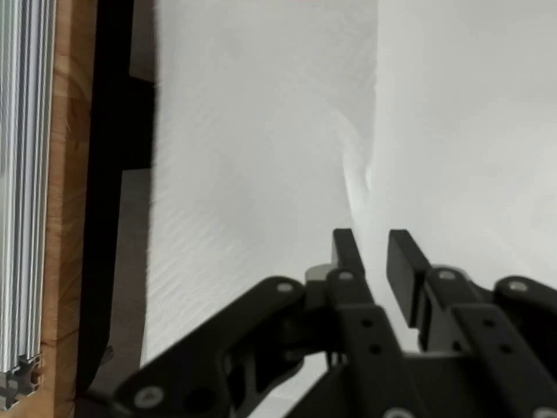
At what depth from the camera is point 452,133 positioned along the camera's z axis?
23.7 cm

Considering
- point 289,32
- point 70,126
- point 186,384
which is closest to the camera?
point 186,384

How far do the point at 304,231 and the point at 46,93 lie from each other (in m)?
0.229

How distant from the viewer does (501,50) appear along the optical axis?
8.85 inches

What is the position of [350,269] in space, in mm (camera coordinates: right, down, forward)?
(23, 19, 133)

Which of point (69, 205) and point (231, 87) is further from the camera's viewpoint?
point (69, 205)

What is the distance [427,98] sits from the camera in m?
0.237

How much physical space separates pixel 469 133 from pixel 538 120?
0.036m

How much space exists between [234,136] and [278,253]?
8.0cm

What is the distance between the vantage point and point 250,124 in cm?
26.6

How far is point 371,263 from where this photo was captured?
0.259 m

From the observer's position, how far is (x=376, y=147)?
0.815ft

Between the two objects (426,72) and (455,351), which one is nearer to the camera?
(455,351)

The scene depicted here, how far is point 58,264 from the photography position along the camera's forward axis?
0.373 meters

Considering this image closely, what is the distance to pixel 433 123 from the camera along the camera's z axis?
0.783 feet

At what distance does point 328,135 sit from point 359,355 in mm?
185

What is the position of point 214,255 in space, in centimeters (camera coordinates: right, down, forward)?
(-4.2, 3.1, 28.6)

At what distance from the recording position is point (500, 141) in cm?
23.1

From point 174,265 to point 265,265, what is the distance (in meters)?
0.066

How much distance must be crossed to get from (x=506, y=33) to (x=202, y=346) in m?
0.225

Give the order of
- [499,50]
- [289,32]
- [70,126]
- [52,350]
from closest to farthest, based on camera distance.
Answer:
[499,50], [289,32], [70,126], [52,350]

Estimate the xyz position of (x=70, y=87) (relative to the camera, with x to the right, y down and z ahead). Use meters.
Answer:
(-0.162, -0.094, 0.339)

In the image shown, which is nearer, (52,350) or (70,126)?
(70,126)
